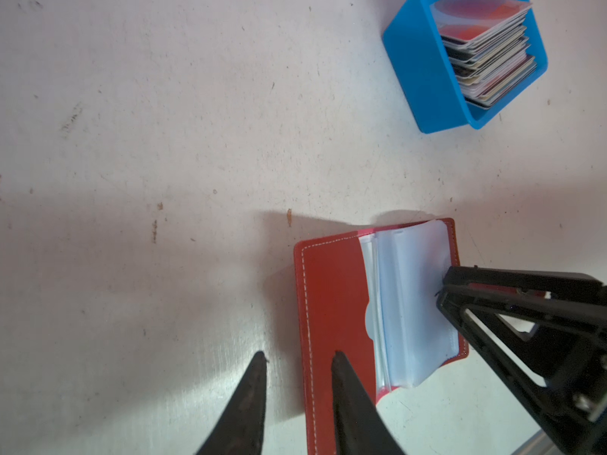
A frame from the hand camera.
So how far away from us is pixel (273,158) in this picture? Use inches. 5.7 in.
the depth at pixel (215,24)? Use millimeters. 132 mm.
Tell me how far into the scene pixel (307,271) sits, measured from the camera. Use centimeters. 13.4 cm.
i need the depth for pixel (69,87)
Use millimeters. 105 mm.
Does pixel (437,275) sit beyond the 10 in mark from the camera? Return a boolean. False
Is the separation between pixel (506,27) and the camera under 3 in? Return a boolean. False
